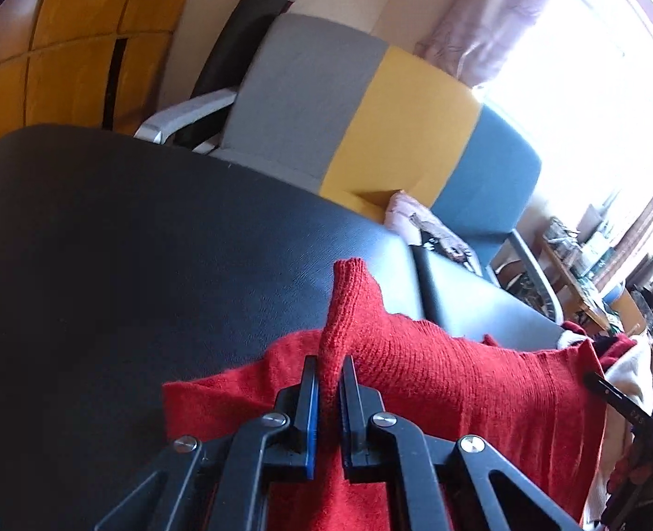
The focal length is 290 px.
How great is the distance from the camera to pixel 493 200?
91.2 centimetres

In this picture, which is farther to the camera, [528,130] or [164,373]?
[528,130]

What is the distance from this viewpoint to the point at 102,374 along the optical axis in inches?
6.06

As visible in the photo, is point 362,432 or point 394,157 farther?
point 394,157

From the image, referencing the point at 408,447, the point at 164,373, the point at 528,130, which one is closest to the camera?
the point at 408,447

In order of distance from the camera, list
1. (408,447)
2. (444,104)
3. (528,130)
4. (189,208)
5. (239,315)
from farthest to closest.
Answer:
(528,130) → (444,104) → (189,208) → (239,315) → (408,447)

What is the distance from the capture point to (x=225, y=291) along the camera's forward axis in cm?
25.6

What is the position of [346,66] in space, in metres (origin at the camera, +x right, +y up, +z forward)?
(0.058, 0.606, 0.721)

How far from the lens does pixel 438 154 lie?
84.6 cm

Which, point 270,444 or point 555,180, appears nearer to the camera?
point 270,444

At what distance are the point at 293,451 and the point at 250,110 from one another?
0.921 metres

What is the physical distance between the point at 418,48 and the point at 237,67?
645mm

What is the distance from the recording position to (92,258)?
0.211 meters

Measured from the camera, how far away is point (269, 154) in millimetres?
857

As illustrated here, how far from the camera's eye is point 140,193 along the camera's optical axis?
296 millimetres

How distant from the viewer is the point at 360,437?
0.071 m

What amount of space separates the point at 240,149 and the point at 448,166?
2.240 ft

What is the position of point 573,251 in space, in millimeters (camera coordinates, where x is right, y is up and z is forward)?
(1232, 97, 1041)

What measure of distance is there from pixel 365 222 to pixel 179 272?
0.967 ft

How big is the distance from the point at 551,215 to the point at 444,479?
164.8 centimetres

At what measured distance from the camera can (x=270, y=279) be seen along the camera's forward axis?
0.953 ft

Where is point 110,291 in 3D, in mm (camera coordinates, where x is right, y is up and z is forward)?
(-191, -19, 202)

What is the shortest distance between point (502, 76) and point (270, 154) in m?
0.981
